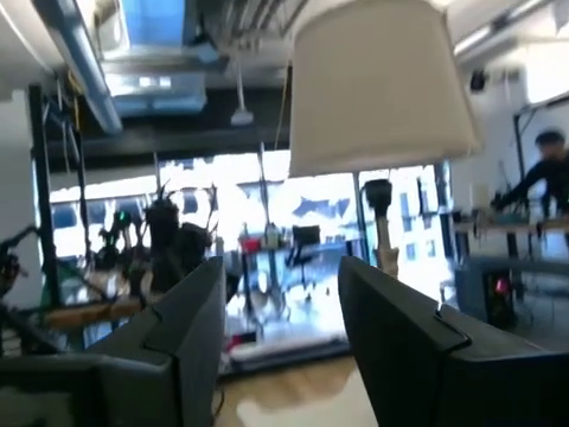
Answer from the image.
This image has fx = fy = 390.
<question>How much distance separates the camera from the spot at <525, 299>? Answer in feet. Format: JSON</question>
<answer>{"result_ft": 12.5}</answer>
<question>Which is closer to where the photo was taken from, the spot at <235, 129> or the spot at <11, 317>? Format: JSON</question>
<answer>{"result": "spot at <11, 317>"}</answer>
<question>How far into the scene is the spot at <560, 241>, counting from the camera? Answer in feet. Format: JSON</question>
<answer>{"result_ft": 11.3}</answer>
<question>Which one is more distant from the lens: the spot at <72, 33> or the spot at <480, 288>? Format: JSON</question>
<answer>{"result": "spot at <480, 288>"}</answer>
<question>Estimate the distance from the camera to the spot at <545, 287>. Answer in feet. Format: JSON</question>
<answer>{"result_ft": 12.3}</answer>
<question>Distance of the spot at <525, 299> relative to the spot at <560, 241>? Answer in feet. Format: JSON</question>
<answer>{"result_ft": 2.2}</answer>
